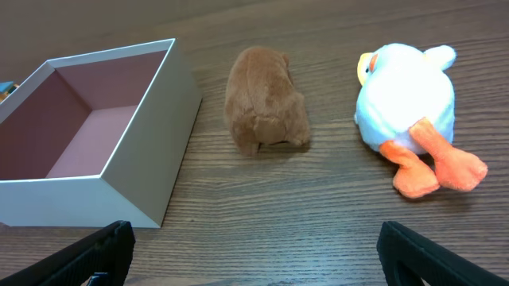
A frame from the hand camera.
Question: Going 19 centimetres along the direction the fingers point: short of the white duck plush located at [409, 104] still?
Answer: nope

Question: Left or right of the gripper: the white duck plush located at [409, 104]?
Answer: right

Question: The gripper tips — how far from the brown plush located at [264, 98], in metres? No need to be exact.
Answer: 0.16 metres

